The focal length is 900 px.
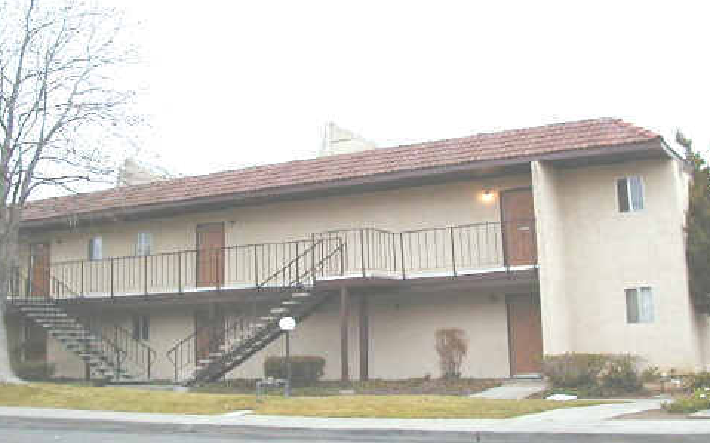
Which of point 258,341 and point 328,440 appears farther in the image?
point 258,341

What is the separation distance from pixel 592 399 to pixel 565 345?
3512mm

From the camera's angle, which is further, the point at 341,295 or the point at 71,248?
the point at 71,248

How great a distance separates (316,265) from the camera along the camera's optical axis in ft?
73.3

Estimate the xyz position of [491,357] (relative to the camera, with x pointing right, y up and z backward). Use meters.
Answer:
(3.16, -3.16, -21.03)

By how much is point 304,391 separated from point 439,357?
367 centimetres

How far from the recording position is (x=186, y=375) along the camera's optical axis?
2349cm

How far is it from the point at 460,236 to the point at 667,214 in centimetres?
463

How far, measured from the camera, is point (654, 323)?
19.5m

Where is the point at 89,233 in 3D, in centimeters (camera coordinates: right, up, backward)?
(-794, -35, -2688)

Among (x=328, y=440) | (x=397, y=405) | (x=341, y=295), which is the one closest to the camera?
(x=328, y=440)

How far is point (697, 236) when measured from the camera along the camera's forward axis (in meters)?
19.7

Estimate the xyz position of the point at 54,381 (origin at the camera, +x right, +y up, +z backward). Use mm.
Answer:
(-8479, -4511, -25268)

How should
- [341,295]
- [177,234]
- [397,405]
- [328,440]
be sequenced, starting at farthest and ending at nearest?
[177,234] → [341,295] → [397,405] → [328,440]

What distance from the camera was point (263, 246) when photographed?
2365 cm

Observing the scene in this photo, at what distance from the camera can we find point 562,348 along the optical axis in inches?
760

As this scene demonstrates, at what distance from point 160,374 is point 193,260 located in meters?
3.32

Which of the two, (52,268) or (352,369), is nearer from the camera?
(352,369)

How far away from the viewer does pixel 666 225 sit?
64.7ft

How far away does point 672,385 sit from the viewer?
1757 cm

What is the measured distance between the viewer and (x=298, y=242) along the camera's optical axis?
22439 mm

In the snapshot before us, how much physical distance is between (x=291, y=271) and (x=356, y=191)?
2.66 metres

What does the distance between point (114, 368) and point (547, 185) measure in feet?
42.0
